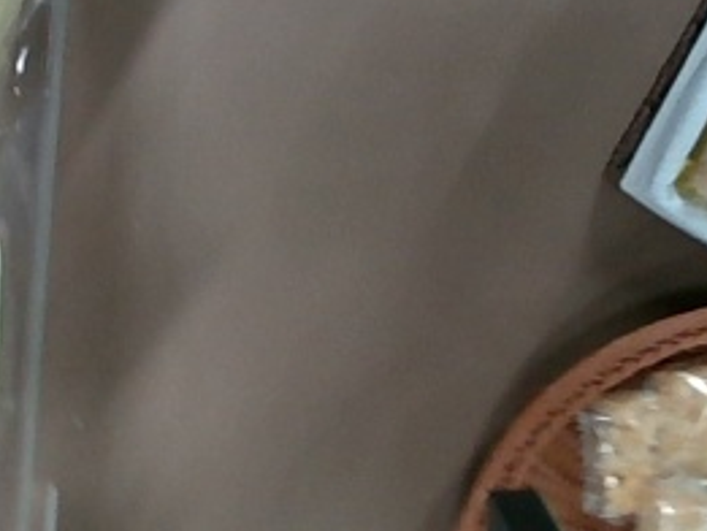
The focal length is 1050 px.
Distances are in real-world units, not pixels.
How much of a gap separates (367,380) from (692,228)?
0.181 m

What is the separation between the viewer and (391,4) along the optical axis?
51.2 cm

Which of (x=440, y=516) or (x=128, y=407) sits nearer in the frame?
(x=128, y=407)

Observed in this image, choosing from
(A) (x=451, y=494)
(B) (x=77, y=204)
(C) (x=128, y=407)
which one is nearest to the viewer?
(B) (x=77, y=204)

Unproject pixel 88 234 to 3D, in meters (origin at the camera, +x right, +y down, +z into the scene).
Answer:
(-0.132, -0.016, 0.509)

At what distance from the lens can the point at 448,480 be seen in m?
0.591

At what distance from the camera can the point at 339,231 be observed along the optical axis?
0.538 m

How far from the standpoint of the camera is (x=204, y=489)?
1.835ft

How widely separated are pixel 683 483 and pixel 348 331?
189mm

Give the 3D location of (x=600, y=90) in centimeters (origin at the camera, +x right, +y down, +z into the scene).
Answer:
(12.7, -9.2, 55.0)

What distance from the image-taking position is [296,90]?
0.513 m

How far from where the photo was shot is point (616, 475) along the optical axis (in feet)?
1.843

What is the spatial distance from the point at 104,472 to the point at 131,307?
0.090m

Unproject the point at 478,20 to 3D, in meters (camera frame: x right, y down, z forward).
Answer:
(0.062, -0.124, 0.525)

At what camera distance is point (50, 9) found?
0.475m

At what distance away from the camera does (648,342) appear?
0.539 metres

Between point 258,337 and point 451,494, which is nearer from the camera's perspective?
point 258,337

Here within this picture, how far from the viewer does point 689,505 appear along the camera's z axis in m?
0.565

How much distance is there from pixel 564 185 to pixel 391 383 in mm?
139

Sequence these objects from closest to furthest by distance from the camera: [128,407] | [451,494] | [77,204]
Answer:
[77,204] < [128,407] < [451,494]

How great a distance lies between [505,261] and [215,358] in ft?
0.525

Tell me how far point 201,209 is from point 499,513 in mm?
400

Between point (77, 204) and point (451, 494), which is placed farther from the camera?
point (451, 494)
